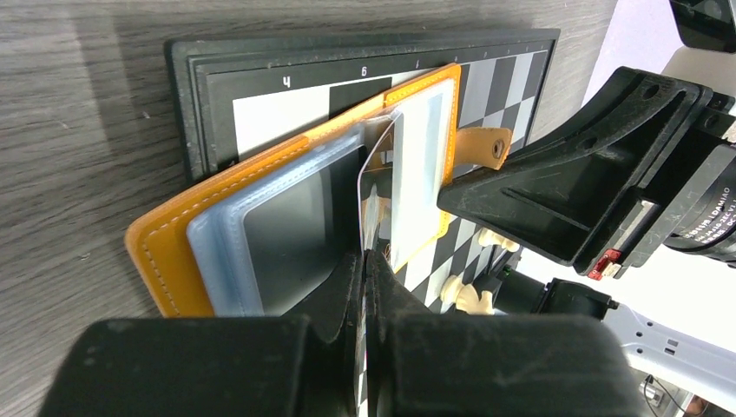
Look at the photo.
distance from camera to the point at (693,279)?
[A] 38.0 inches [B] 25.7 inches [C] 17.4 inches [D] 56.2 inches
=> B
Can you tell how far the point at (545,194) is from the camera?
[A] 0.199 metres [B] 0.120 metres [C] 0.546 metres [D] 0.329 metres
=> A
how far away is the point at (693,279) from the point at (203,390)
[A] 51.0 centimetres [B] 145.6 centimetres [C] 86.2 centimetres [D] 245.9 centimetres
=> C
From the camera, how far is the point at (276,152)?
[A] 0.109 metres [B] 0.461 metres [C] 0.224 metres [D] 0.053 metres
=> A
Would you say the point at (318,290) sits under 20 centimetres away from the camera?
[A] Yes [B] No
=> A
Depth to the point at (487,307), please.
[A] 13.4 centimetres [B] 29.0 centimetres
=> B
